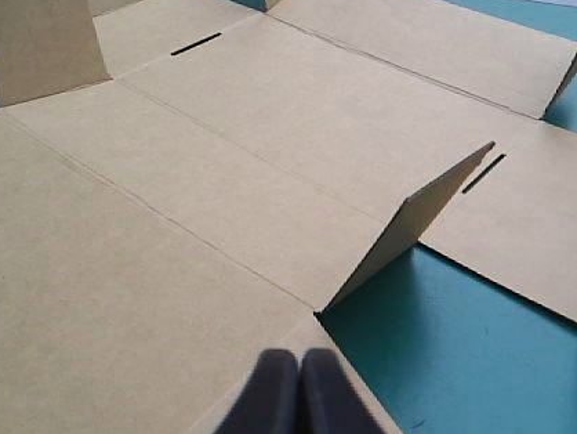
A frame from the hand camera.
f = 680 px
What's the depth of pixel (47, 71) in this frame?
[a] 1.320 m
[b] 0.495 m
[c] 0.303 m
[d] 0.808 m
b
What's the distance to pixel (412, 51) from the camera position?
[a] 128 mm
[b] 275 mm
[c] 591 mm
c
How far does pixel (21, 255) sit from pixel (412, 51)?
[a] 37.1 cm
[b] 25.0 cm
a
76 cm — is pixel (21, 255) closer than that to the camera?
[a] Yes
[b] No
a
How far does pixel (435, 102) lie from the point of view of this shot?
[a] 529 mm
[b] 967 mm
a
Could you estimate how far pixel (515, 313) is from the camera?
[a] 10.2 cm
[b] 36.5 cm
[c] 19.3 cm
b
